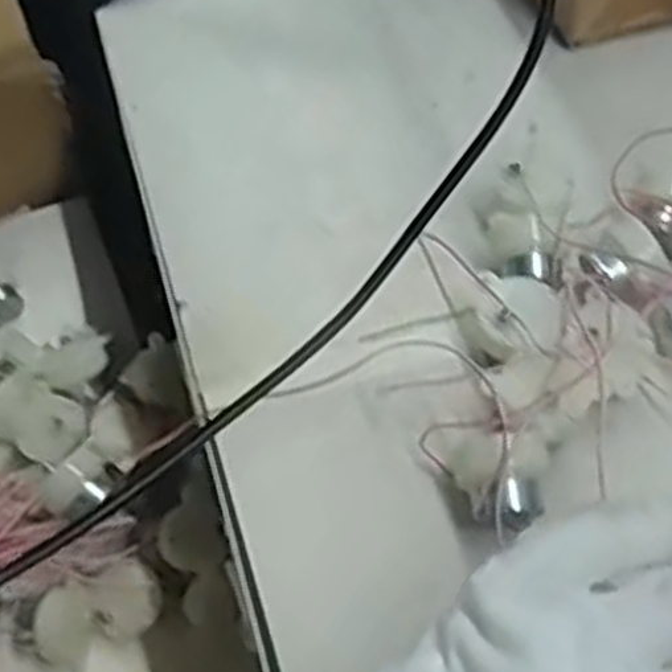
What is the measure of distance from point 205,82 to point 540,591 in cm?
29.5

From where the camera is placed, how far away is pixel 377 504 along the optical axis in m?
0.360

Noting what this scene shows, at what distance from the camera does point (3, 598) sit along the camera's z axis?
48.2 cm

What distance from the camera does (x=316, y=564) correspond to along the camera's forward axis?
35.1 cm

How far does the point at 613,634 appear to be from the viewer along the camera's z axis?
255 mm

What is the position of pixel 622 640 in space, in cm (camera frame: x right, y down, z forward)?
(7.1, 7.5, 25.5)

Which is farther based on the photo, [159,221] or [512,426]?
[159,221]

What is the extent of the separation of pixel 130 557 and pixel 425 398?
190 mm

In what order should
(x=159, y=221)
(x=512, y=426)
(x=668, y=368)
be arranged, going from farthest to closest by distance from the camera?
(x=159, y=221) > (x=668, y=368) > (x=512, y=426)

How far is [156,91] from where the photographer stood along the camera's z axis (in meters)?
0.466

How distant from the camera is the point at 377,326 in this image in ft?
1.312

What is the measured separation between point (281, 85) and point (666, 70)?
18.2 centimetres

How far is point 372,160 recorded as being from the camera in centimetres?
44.3

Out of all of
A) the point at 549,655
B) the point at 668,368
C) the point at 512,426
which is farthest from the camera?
the point at 668,368

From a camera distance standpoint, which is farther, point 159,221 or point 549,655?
point 159,221

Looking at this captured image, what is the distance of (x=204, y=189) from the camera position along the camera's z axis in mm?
438

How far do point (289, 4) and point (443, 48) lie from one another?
7.9cm

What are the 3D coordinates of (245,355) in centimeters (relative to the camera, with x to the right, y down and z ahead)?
(-3.4, 0.7, 39.6)

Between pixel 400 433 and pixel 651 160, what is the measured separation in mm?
150

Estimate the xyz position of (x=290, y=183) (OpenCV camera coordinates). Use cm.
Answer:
(-1.9, -6.6, 43.7)

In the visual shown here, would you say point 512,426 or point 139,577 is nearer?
point 512,426

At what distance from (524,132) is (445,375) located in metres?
0.119

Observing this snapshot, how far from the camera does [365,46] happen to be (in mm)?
484
